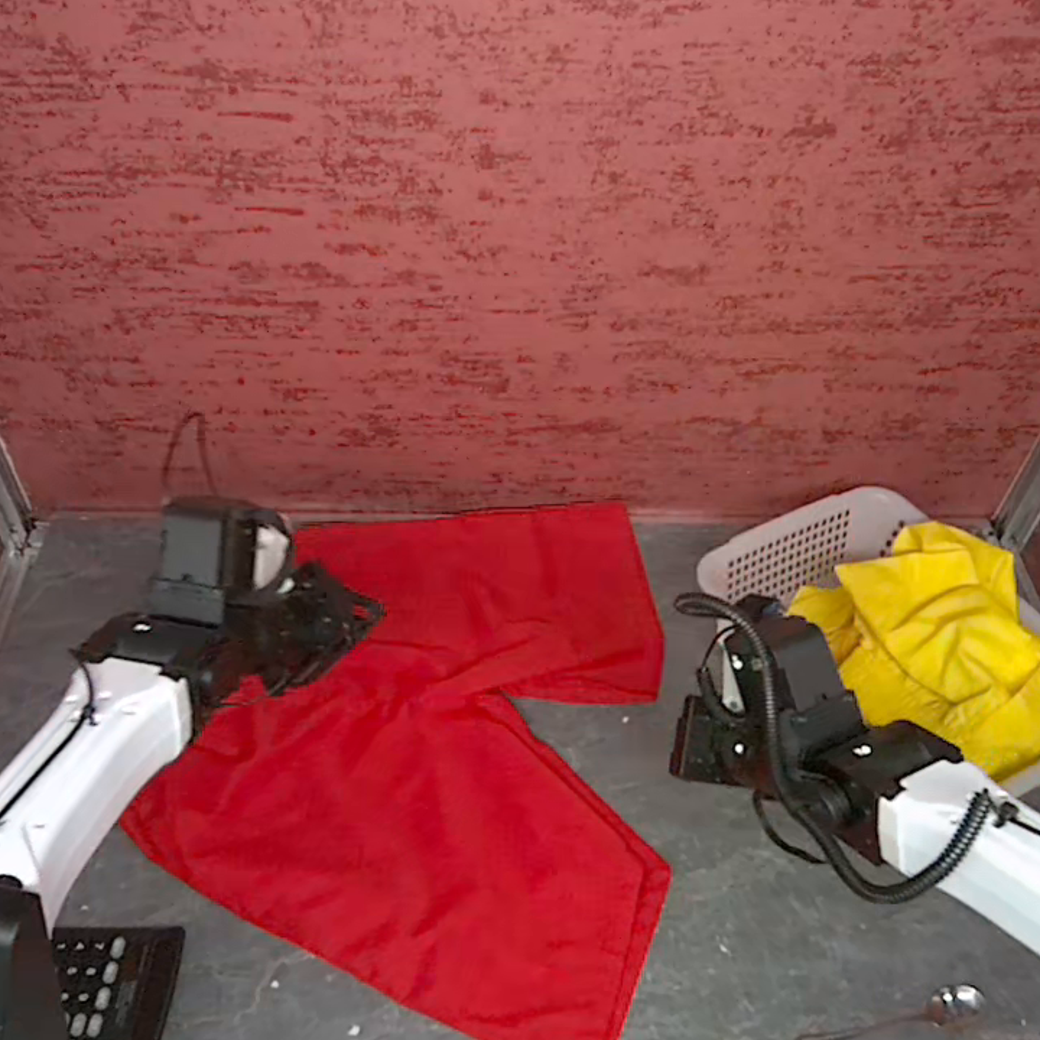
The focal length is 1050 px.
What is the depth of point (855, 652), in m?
1.012
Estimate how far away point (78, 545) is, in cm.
122.1
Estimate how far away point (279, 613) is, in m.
0.760
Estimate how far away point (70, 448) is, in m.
1.196
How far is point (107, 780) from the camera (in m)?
0.550
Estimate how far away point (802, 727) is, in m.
0.674
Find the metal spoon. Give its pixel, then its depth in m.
(962, 1000), 0.858 m
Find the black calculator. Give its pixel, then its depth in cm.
(126, 972), 86.3 cm
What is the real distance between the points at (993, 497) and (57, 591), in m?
1.097
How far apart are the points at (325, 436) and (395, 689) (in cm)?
31.3
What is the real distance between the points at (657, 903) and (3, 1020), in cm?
62.2
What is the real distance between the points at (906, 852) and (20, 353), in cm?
97.1
